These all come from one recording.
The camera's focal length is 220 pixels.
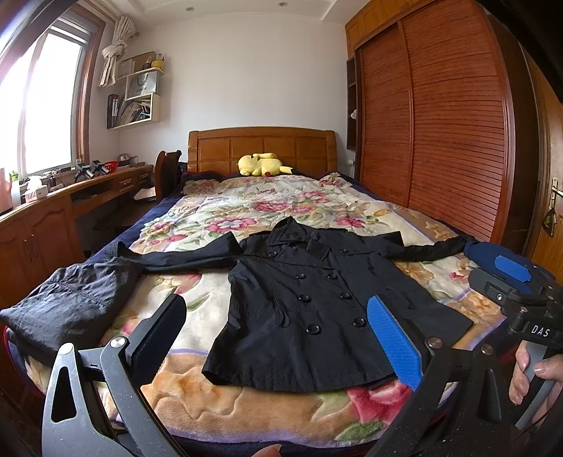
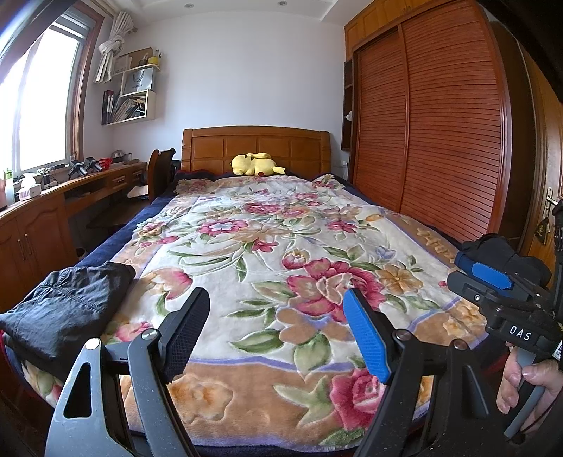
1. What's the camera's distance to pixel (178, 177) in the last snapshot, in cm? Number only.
164.2
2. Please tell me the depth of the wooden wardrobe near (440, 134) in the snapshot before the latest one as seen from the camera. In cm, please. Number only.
79.5
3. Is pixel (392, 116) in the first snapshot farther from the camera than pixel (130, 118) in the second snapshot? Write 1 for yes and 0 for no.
0
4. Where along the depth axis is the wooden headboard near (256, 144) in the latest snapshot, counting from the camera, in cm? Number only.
191.5
